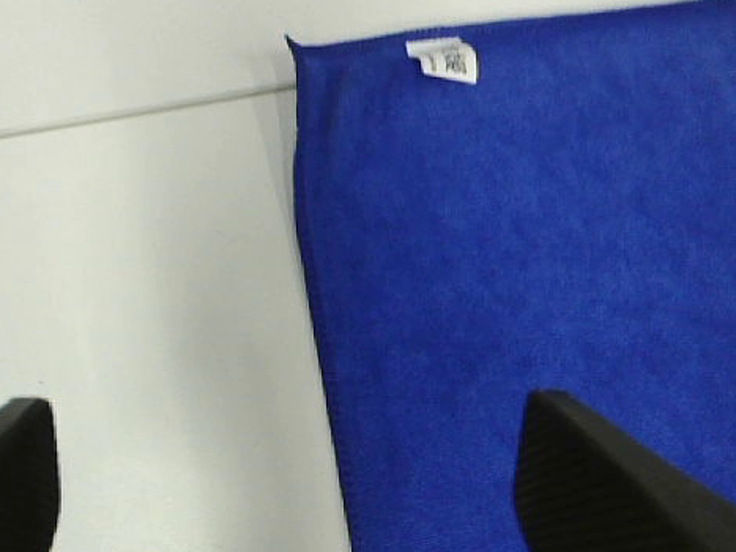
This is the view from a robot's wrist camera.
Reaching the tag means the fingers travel eight centimetres right, three centimetres up and twenty-six centimetres forward.
